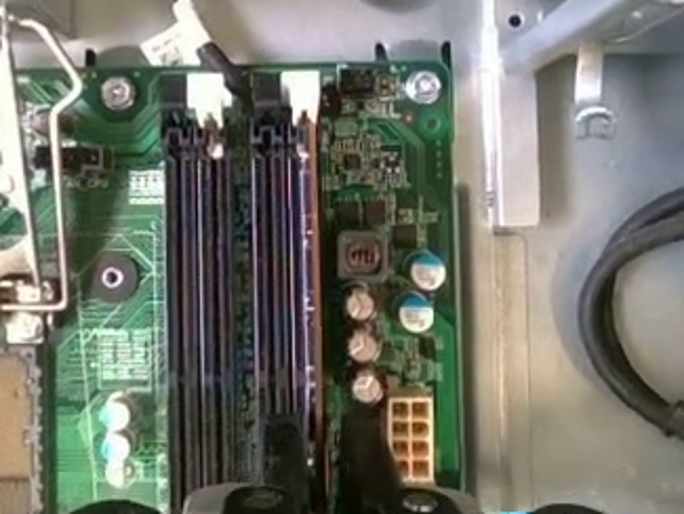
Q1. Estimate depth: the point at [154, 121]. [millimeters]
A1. Maybe 192 millimeters.

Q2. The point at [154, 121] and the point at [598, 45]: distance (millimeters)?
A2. The distance is about 104 millimeters.

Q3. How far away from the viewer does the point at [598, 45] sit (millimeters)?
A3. 191 millimeters.

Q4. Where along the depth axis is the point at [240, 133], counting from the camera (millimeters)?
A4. 187 millimeters, roughly.

